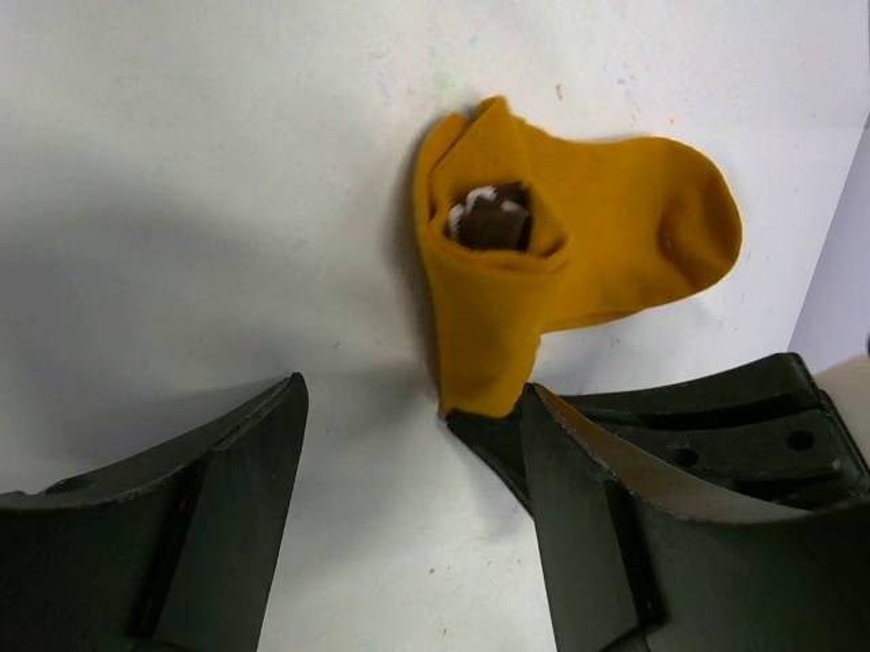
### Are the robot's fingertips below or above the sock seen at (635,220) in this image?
below

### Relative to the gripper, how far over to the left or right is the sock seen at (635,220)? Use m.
right: 0.099

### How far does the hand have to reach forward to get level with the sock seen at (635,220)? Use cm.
11.8

